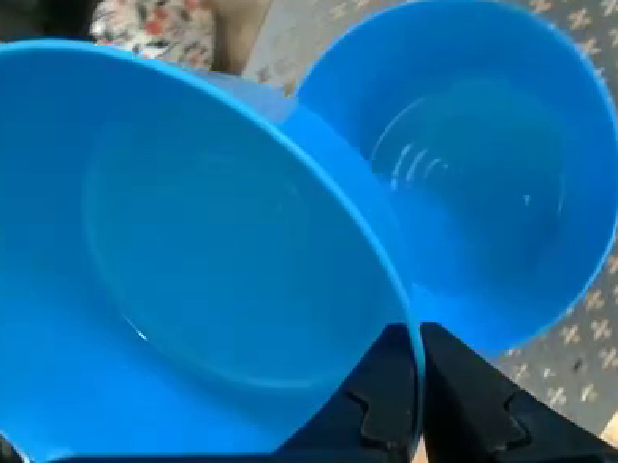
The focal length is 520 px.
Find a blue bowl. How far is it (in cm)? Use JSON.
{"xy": [457, 89], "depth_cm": 18.4}
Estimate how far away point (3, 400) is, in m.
0.13
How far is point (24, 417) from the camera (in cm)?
13.1
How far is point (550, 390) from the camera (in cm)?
20.5
